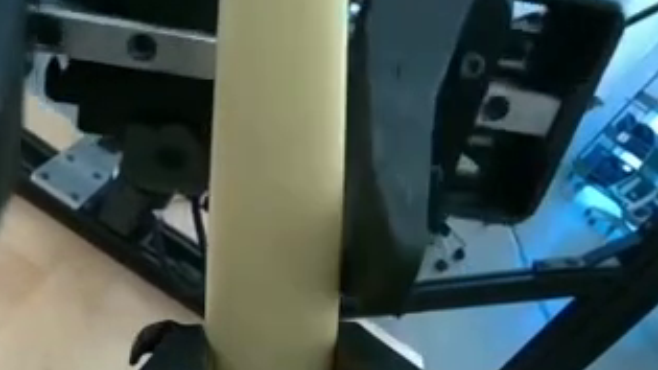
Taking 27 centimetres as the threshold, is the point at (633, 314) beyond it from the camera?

yes

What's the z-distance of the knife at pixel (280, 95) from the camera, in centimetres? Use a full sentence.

The range from the camera to the knife at pixel (280, 95) is 9.6 centimetres.

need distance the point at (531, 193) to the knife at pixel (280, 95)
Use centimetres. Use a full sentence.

From the point at (531, 193) to the knife at pixel (280, 95) it is 9.7 centimetres.

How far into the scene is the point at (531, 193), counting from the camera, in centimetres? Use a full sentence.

The point at (531, 193) appears at a camera distance of 17.5 centimetres.

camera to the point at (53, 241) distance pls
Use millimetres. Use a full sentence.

The range from the camera to the point at (53, 241) is 530 millimetres.

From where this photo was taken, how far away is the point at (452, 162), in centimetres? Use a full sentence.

Along the camera's viewing axis, the point at (452, 162) is 15.8 centimetres out.

